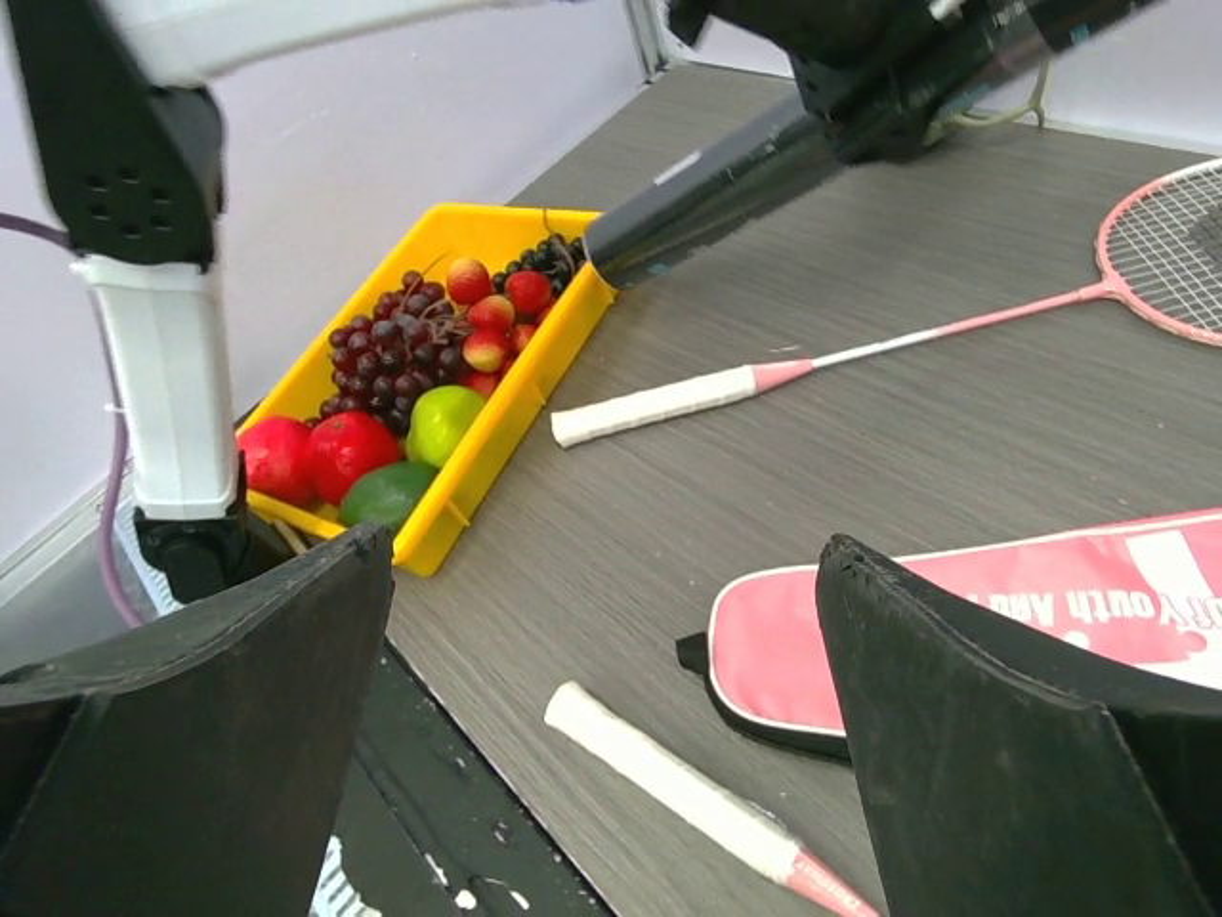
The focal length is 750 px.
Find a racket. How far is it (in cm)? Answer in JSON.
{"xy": [739, 830], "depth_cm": 38.6}
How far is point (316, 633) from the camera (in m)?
0.11
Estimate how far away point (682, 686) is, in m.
0.46
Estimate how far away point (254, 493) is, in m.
0.60
